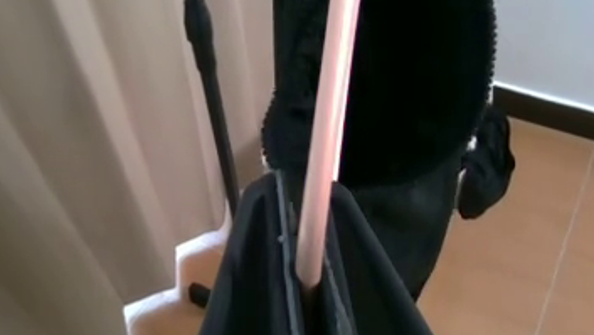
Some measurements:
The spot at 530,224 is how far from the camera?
54.6 in

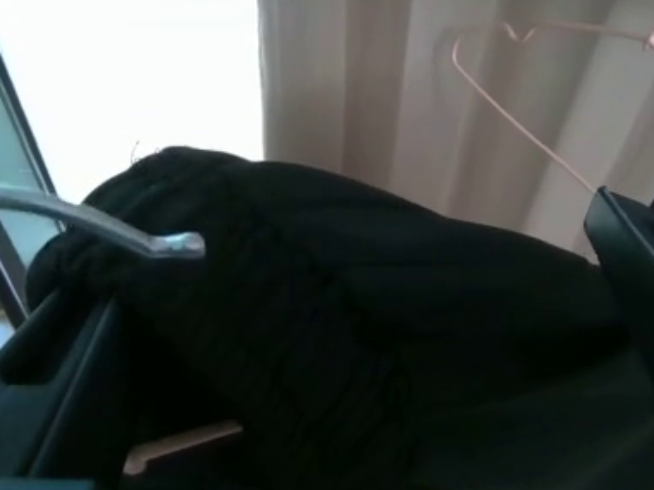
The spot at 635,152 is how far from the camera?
28.7 in

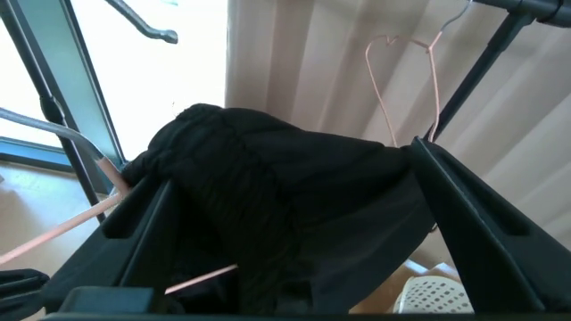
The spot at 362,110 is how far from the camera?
28.9 in

